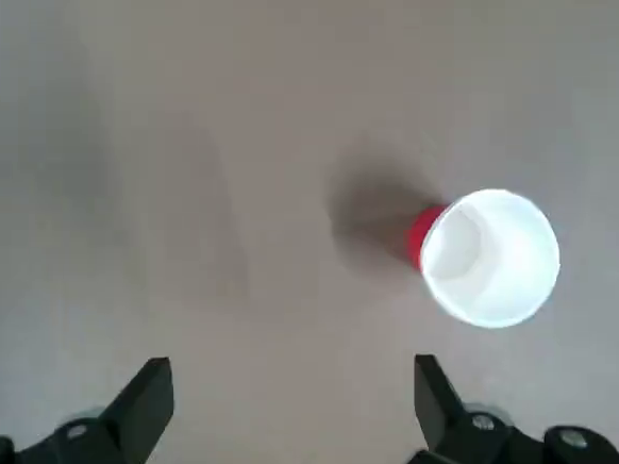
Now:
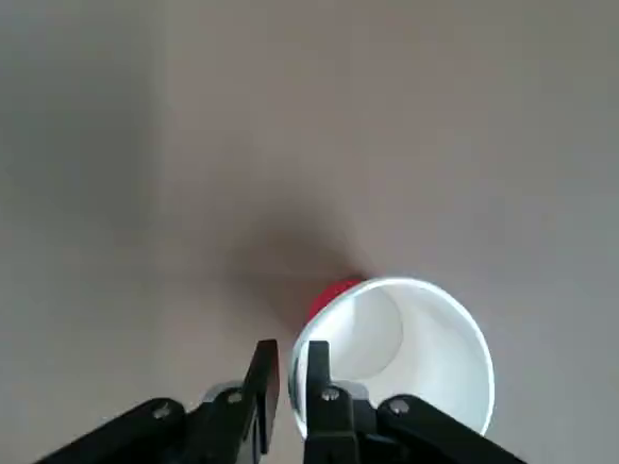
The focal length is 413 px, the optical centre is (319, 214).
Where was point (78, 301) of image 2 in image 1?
[234, 278]
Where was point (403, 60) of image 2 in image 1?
[423, 38]
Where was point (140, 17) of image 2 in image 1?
[220, 61]
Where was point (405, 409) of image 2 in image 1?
on the gripper
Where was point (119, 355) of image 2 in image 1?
[273, 309]
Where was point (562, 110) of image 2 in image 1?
[558, 42]
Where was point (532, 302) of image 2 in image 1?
[565, 199]
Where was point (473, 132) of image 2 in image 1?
[491, 80]
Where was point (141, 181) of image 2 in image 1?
[254, 182]
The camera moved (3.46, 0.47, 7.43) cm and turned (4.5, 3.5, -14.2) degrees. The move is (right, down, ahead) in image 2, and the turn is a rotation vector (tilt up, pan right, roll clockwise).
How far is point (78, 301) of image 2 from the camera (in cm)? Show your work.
Same point in image 1: (234, 278)
Lens distortion: small
With the camera's turn undone = (234, 278) rotated by (-4.5, -3.5, 14.2) degrees = (189, 286)
Shift in x = 189 - 78 = 111 px
Pixels from centre = 189 - 319 = -130 px
Depth = (focal length * move right - pixels from centre * move ahead) / shift = (413 * 3.46 - (-130) * 7.43) / 111 = (1428.98 - (-965.9)) / 111 = 2394.88 / 111 = 21.6 cm
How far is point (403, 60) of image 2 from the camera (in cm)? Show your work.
Same point in image 1: (423, 38)
Lens distortion: small
With the camera's turn undone = (423, 38) rotated by (-4.5, -3.5, 14.2) degrees = (429, 103)
Shift in y = 103 - 60 = 43 px
Pixels from centre = 103 - 214 = -111 px
Depth = (focal length * move down - pixels from centre * move ahead) / shift = (413 * 0.47 - (-111) * 7.43) / 43 = (194.11 - (-824.73)) / 43 = 1018.84 / 43 = 23.7 cm
